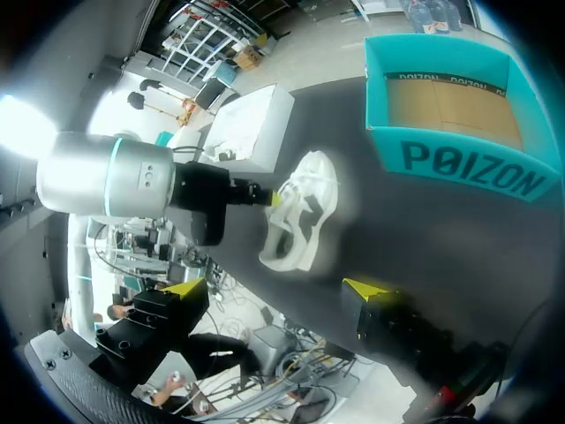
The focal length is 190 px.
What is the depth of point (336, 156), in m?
0.428
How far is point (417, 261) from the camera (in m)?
0.269
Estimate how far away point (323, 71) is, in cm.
150.2
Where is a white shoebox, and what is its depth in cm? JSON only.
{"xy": [248, 128], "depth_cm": 63.1}
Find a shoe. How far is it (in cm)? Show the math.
Position in the image: (309, 193)
Edges: (275, 269), (323, 154)
Apparent span = √((323 − 275)² + (269 − 154)²) = 125 px
Physical span ≈ 27.6 cm
Distance = focal length × physical span ÷ apparent span = 190 × 27.6 ÷ 125 = 42.0 cm
